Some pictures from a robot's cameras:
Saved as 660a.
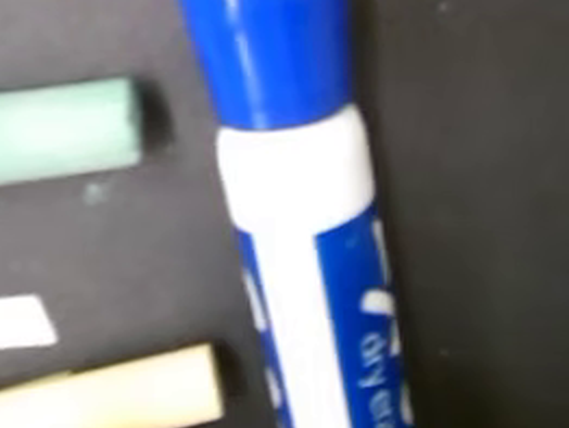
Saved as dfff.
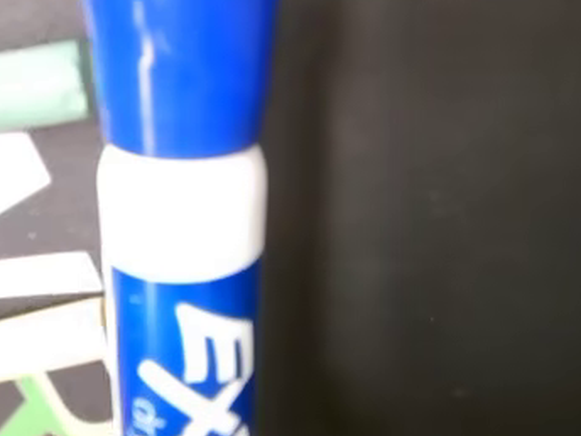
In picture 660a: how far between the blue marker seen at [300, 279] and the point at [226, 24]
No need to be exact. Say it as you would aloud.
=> Twenty-nine millimetres.
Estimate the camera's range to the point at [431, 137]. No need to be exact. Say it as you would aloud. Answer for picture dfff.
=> Eighty-eight millimetres.
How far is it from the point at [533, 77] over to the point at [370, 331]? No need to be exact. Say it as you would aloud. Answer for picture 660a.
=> Thirty-eight millimetres.
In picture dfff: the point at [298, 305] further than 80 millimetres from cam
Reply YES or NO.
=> YES.
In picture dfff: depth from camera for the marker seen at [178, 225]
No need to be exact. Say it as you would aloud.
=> Fifty-eight millimetres.
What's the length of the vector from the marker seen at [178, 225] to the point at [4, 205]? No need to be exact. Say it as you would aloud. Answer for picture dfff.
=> Forty-three millimetres.
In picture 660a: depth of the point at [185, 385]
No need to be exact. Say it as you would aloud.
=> Ninety-eight millimetres.
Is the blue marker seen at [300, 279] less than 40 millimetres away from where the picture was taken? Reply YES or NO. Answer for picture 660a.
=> NO.
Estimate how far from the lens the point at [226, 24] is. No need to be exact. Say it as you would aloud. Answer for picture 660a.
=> Seventy-one millimetres.
